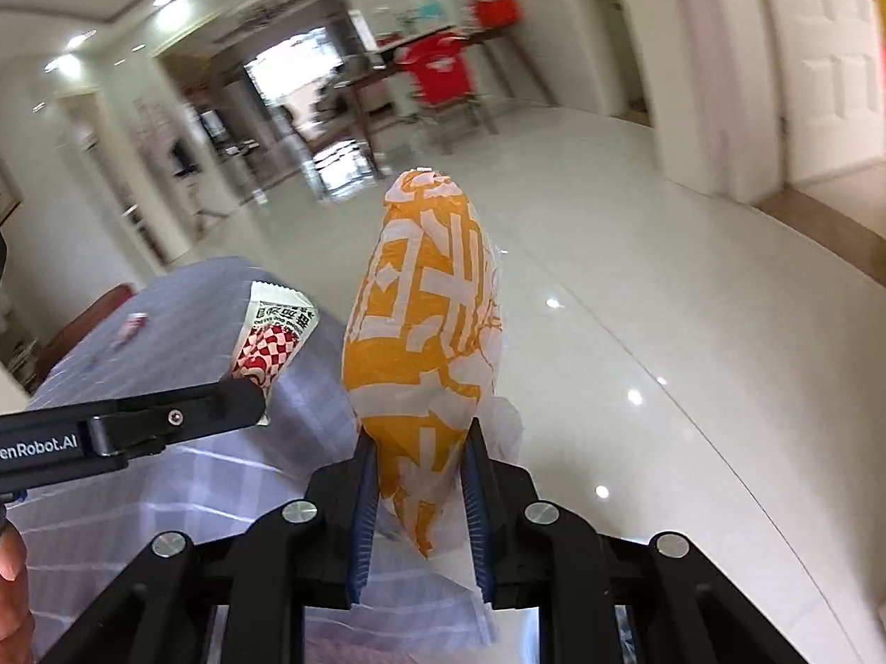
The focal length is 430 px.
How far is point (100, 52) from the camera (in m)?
2.776
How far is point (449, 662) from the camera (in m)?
0.608
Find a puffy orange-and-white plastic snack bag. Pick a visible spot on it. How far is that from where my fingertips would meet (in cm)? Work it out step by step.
Where the fingertips would meet: at (426, 443), depth ≈ 12.9 cm
Puffy orange-and-white plastic snack bag: at (427, 354), depth ≈ 12.0 cm
Ahead = object depth − fingertip depth = 12.0 − 12.9 = -0.9 cm
Right of the fingertips ≈ 0.0 cm
Down from the fingertips ≈ -2.8 cm
Total distance = √(ahead² + right² + down²) = √((-0.9)² + 0.0² + (-2.8)²) = 2.9 cm
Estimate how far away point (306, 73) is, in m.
4.143
